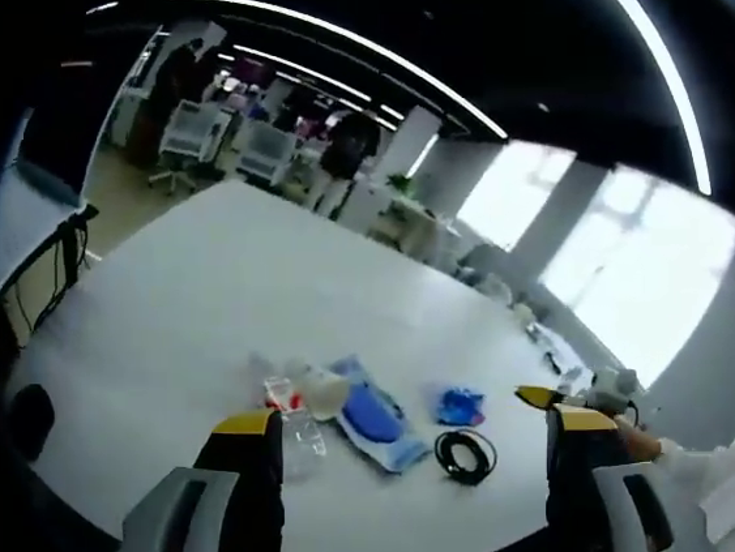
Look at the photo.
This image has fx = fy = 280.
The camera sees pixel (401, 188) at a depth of 3.637 m.
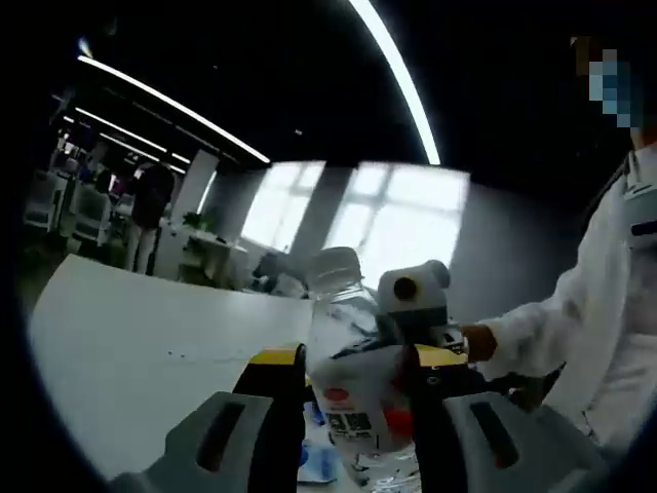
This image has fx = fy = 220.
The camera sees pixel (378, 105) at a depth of 2.288 m.
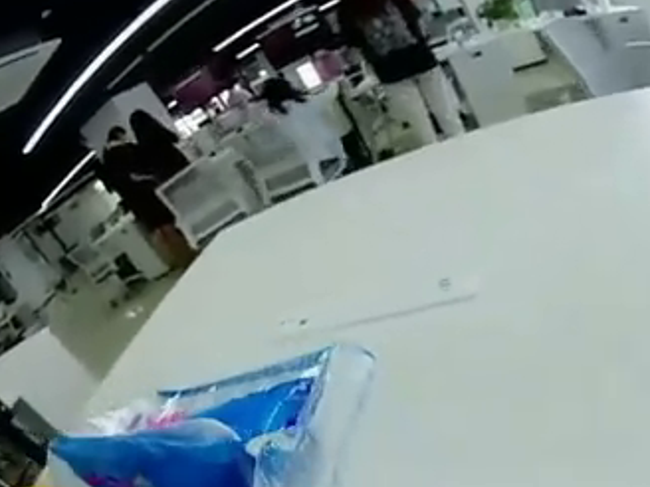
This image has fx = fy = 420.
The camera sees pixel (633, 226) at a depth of 0.395 m.
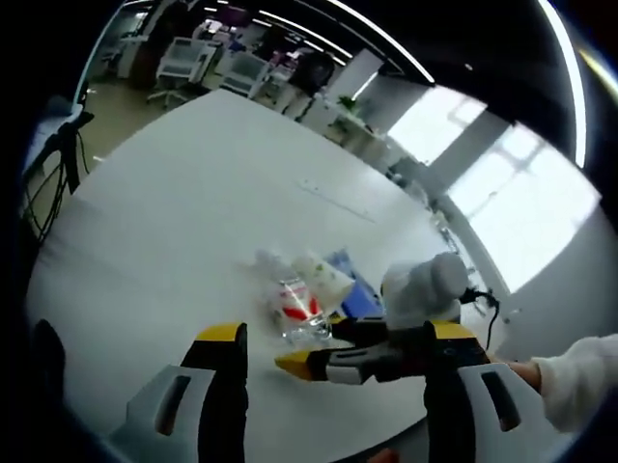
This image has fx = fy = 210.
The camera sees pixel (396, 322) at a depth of 0.148 m.
